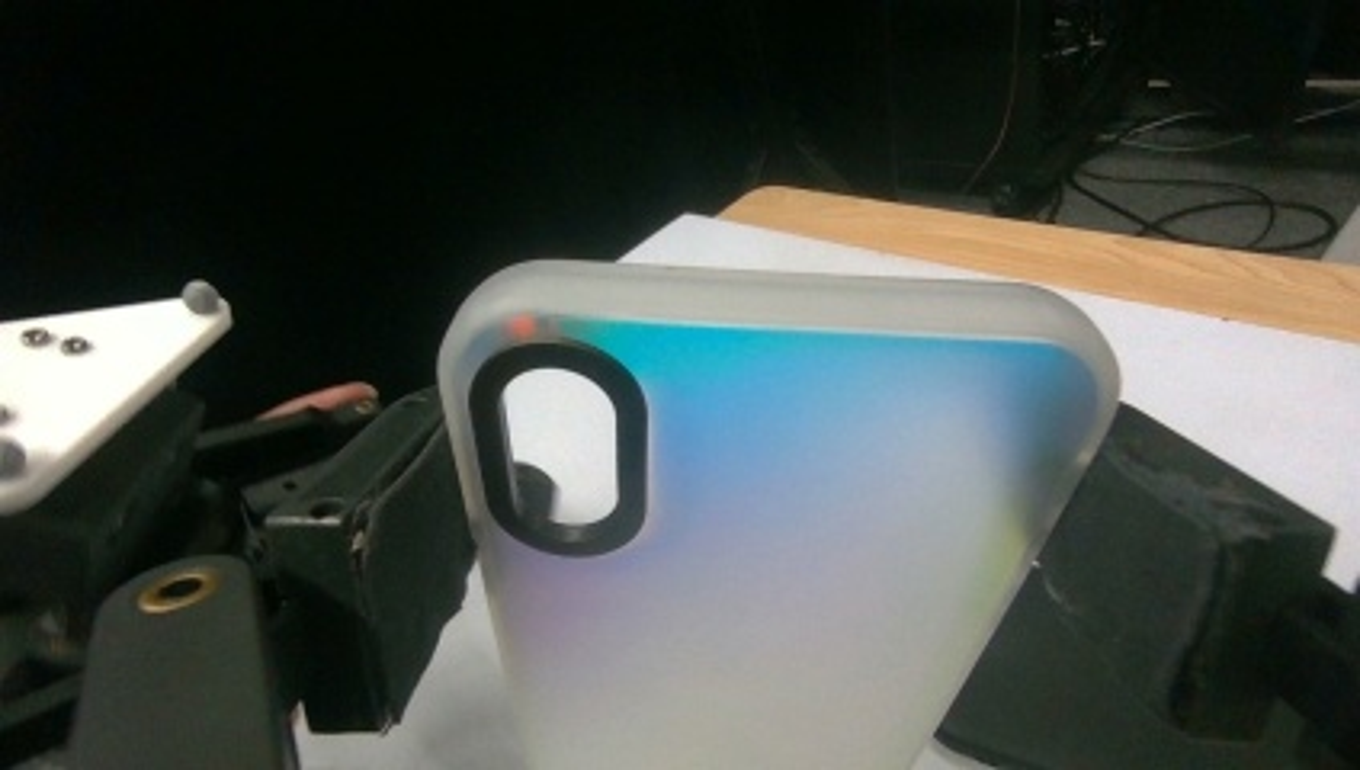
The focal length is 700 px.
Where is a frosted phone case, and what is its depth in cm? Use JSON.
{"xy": [742, 627], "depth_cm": 8.7}
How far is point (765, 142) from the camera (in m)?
1.508
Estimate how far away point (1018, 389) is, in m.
0.067
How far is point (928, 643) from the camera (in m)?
0.089
